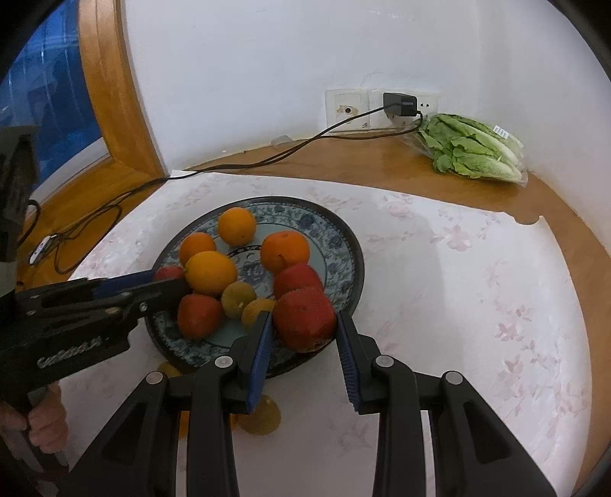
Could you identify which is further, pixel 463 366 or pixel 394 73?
pixel 394 73

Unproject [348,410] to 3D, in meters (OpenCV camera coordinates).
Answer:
(0.025, 0.086, 0.111)

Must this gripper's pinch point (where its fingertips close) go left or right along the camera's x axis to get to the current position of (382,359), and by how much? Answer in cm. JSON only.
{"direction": "right", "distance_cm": 2.7}

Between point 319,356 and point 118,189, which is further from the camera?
point 118,189

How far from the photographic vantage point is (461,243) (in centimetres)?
18.5

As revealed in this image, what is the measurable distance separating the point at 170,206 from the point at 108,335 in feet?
0.86

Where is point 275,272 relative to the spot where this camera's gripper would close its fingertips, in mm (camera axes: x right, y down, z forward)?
(-21, -26, 32)

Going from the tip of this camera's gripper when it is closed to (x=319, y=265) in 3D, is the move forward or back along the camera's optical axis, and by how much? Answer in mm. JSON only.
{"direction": "forward", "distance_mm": 50}

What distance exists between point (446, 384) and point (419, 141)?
356mm

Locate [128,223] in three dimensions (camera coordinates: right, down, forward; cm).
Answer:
(-26.0, -5.0, 27.3)

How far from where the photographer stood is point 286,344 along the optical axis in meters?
0.11

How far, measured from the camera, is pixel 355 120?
396 millimetres

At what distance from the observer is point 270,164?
343 mm

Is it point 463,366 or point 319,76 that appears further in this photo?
point 319,76

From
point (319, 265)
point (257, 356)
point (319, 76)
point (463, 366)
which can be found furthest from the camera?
point (319, 76)

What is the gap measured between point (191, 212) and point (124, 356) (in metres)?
0.19

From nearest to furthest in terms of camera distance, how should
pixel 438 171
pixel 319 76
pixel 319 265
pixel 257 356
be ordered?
pixel 257 356 → pixel 319 265 → pixel 438 171 → pixel 319 76

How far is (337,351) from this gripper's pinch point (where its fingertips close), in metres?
0.03

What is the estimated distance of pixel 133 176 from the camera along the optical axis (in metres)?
0.35

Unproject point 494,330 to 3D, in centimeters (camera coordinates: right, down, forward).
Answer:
(13.7, 5.3, 12.4)

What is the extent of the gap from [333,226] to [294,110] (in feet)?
0.99

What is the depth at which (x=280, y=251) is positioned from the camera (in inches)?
6.25

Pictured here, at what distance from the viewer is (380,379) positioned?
72 mm

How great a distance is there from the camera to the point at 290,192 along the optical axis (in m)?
0.28

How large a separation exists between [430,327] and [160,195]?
391mm

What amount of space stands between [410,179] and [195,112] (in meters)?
0.37

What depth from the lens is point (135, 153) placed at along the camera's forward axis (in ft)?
1.06
